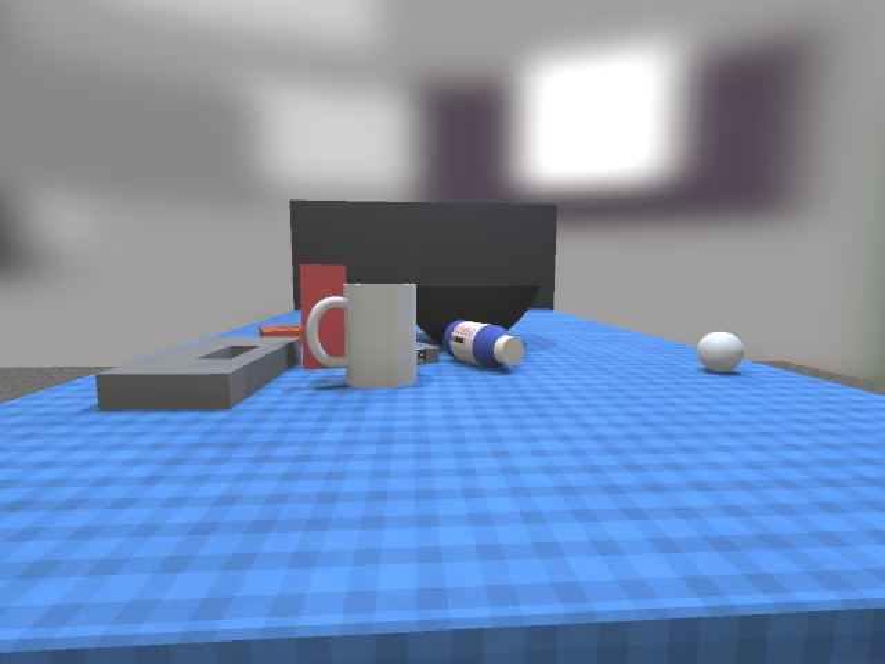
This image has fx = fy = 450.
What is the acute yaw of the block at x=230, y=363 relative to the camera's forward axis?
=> about 2°
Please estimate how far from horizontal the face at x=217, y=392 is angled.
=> about 90°
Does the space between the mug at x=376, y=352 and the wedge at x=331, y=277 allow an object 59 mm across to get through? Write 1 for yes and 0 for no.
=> 0
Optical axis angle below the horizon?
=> about 7°
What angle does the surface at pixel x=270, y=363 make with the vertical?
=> about 1°
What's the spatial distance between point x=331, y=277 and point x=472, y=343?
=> about 165 mm
